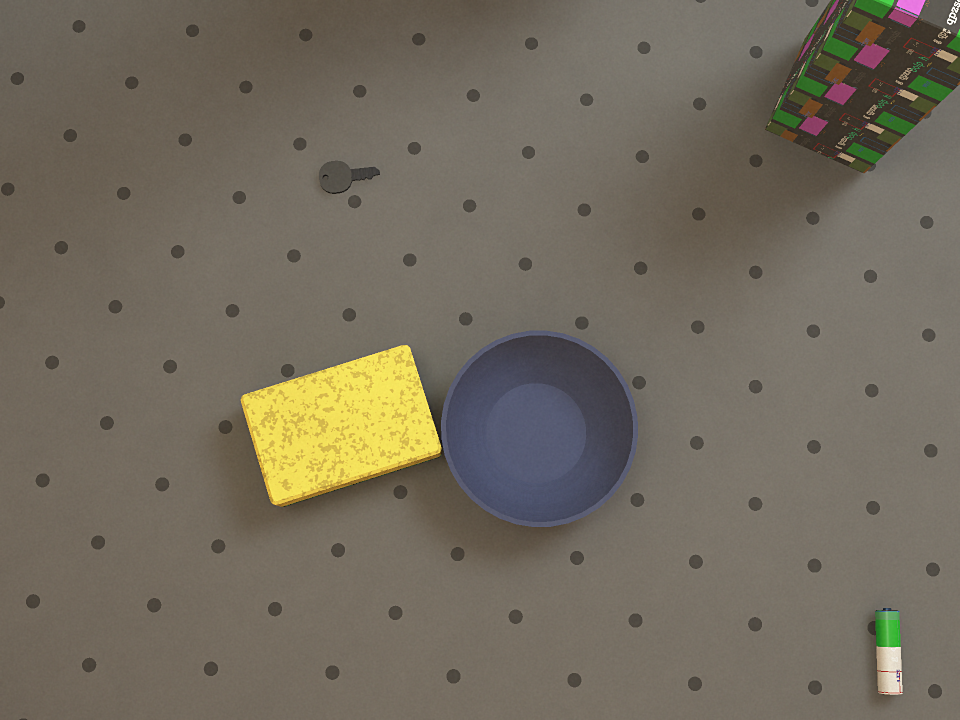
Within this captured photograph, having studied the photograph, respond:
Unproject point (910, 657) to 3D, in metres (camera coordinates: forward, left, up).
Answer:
(0.822, -0.265, -0.183)

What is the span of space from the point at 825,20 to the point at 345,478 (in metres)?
0.394

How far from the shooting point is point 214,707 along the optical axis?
0.810 meters

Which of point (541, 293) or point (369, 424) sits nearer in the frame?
point (369, 424)

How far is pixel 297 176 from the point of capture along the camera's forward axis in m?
0.859

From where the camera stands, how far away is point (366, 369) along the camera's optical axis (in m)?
0.804

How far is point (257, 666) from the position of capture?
32.03 inches

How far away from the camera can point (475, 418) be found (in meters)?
0.828

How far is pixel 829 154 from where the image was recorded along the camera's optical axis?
0.861 m

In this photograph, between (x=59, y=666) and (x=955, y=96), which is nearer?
(x=59, y=666)

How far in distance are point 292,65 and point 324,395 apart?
0.741 feet

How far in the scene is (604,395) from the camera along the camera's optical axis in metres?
0.823

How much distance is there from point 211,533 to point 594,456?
0.241 meters

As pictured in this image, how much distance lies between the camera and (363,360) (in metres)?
0.805

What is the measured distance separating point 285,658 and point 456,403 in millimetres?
187

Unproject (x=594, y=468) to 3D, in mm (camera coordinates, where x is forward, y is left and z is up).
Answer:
(822, -70, -67)
